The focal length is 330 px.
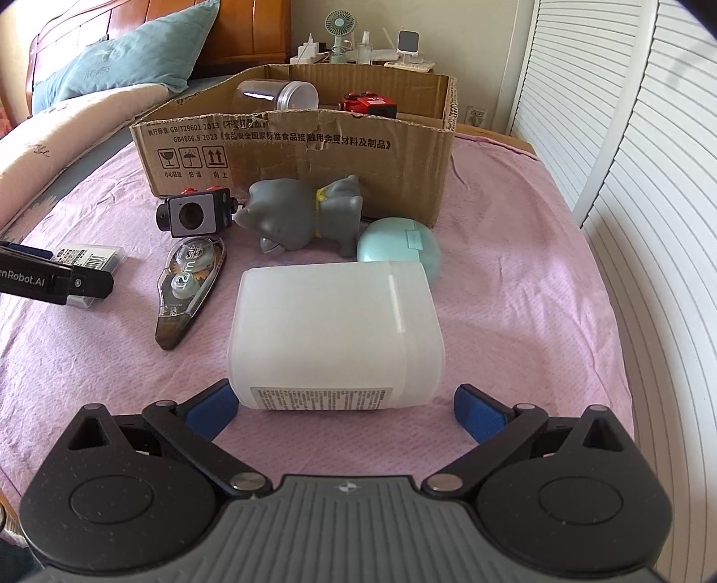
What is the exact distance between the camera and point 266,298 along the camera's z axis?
0.447 ft

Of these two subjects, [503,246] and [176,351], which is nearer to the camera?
[176,351]

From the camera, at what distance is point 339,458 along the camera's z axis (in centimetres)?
13.4

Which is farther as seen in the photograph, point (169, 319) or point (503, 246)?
point (503, 246)

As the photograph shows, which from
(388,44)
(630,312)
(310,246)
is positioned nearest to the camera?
(310,246)

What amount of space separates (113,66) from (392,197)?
1225mm

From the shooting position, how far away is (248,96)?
0.31 meters

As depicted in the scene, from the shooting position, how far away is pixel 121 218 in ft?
0.82

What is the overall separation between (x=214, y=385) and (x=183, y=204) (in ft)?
0.41

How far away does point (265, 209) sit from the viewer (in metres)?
0.18

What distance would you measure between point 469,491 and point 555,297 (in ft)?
0.61

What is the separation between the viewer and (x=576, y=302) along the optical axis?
0.19m

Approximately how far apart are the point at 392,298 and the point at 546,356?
0.10 metres

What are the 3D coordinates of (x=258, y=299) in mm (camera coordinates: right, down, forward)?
(-36, -3, 136)

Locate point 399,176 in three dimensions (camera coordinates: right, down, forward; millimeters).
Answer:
(33, -82, 196)

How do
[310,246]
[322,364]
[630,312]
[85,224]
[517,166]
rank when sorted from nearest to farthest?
[322,364], [310,246], [85,224], [517,166], [630,312]

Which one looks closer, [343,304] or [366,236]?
[343,304]

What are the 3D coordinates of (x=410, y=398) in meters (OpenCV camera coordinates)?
(0.025, 0.036, 0.127)

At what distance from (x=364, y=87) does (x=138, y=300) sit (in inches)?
14.22

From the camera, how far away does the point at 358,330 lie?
126 millimetres

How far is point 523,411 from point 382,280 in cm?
8.0

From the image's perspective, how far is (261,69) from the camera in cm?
35.2

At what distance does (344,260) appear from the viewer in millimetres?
210
